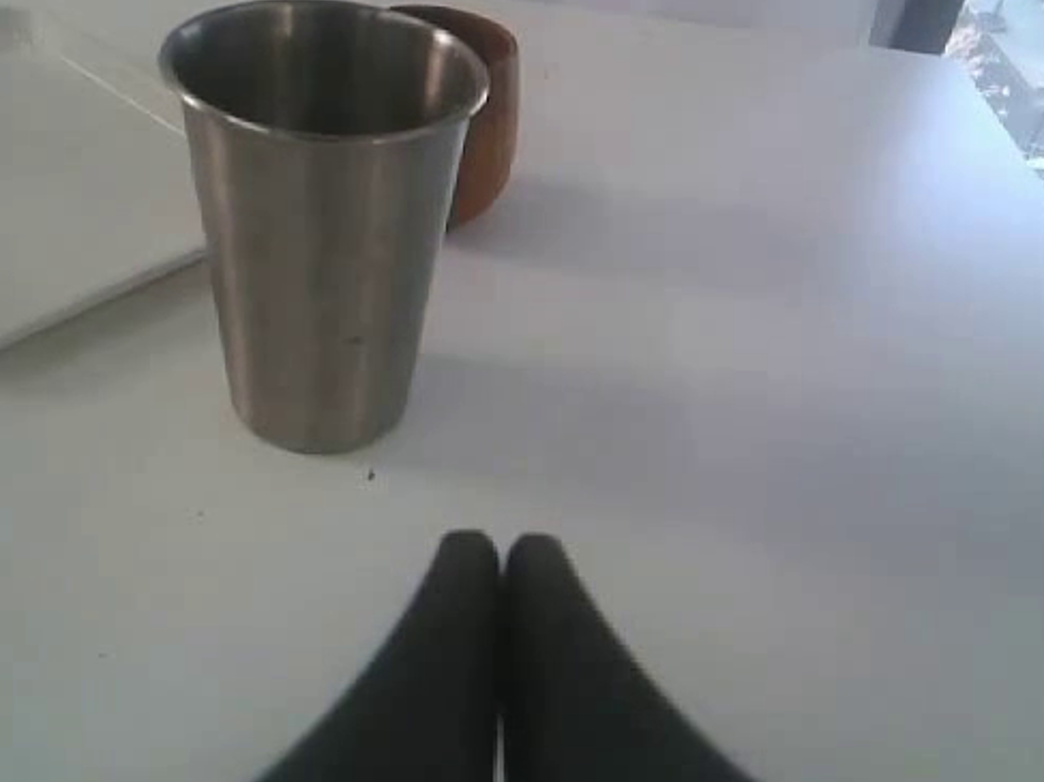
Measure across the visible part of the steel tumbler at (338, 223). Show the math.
Real span ≈ 14.1 cm
Edge pixels: (338, 1), (338, 453)
Span in the image = 453 - 1 = 452 px
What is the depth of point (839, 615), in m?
0.32
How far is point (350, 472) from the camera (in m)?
0.34
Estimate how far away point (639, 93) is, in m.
0.62
